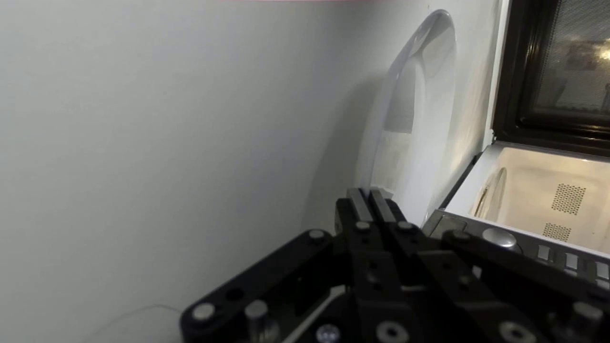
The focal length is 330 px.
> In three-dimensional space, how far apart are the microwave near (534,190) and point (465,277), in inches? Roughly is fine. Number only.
27
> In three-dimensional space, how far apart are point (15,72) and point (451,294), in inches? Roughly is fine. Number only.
5
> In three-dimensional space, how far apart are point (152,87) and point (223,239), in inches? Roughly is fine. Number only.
3
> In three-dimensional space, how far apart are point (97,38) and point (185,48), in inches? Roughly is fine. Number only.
1
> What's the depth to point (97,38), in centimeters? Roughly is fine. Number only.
9
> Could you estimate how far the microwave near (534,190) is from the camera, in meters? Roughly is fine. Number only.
0.64
